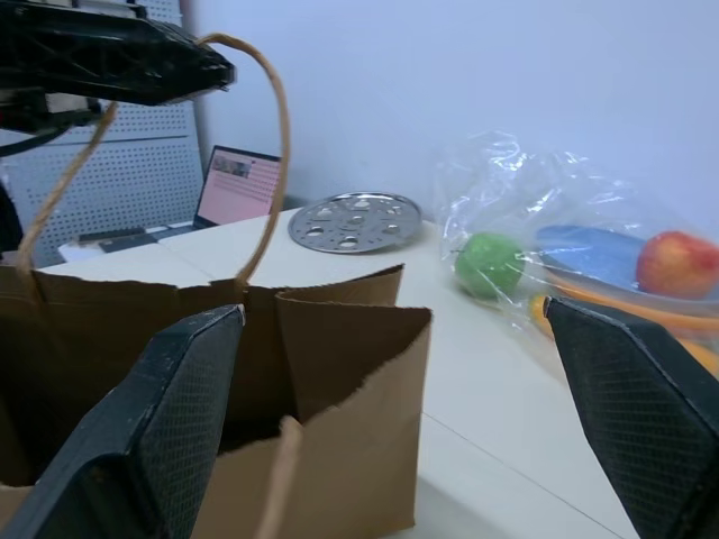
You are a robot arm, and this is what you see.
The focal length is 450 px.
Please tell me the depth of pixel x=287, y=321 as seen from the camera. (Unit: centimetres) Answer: 20.6 cm
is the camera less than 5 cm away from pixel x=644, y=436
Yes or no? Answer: no
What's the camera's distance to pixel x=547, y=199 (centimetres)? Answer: 51.7 cm
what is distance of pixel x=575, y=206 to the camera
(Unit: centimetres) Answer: 51.5 cm
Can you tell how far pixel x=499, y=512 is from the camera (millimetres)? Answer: 256 mm
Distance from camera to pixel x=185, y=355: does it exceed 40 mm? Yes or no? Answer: yes
